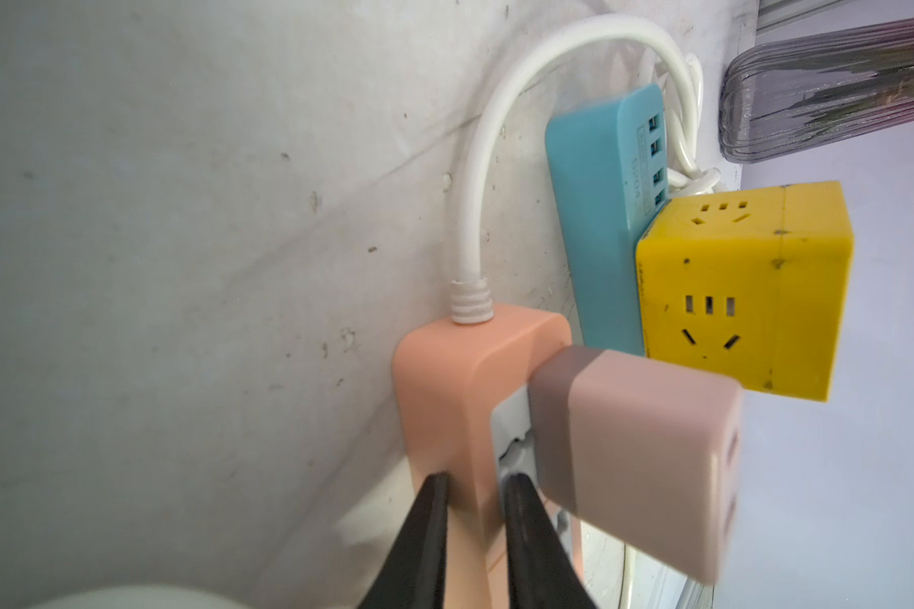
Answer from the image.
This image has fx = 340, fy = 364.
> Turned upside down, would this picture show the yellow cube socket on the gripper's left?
yes
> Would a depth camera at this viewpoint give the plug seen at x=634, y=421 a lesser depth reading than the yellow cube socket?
yes
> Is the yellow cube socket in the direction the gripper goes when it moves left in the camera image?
no
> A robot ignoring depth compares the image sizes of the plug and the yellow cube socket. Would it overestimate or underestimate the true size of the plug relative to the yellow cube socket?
overestimate
